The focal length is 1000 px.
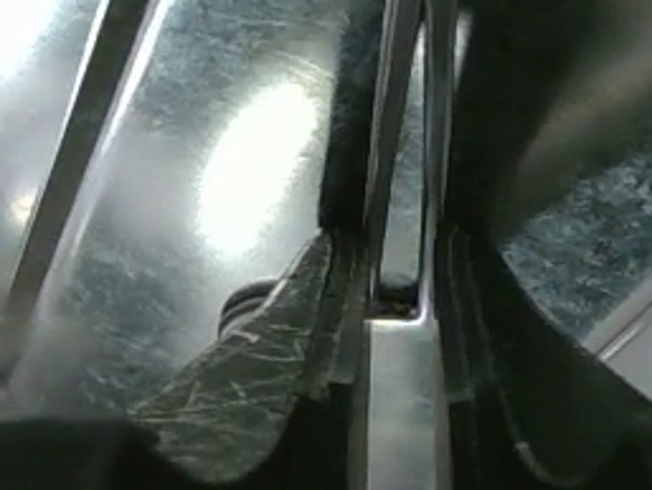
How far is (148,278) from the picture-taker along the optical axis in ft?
0.521

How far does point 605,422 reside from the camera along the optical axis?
0.247 ft

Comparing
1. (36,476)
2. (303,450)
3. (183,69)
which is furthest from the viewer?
(183,69)

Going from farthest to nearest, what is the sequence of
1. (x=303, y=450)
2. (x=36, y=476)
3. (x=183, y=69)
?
(x=183, y=69)
(x=303, y=450)
(x=36, y=476)

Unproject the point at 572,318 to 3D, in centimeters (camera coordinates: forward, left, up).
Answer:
(15.3, -3.8, -1.1)

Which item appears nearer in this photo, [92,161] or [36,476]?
[36,476]

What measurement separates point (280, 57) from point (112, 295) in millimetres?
58

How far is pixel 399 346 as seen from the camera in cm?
15.7

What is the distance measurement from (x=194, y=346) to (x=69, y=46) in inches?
2.42

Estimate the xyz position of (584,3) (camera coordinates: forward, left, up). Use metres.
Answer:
(0.111, -0.030, 0.028)

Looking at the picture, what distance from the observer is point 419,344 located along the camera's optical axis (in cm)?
15.7

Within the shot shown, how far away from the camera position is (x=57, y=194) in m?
0.147

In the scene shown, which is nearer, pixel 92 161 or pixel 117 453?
pixel 117 453

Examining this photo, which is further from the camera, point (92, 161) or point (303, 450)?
point (92, 161)

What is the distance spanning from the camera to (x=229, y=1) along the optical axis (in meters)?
0.118

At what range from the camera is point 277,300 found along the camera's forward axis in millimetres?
110

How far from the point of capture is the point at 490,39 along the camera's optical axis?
116mm

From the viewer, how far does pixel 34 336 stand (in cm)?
17.4

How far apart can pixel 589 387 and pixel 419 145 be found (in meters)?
0.052

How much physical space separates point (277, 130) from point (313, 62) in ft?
0.042

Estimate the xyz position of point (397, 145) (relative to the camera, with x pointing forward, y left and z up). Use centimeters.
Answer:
(13.0, -0.9, 1.3)

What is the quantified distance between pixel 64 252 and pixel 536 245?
0.234ft

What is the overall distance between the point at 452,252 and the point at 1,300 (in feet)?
0.261
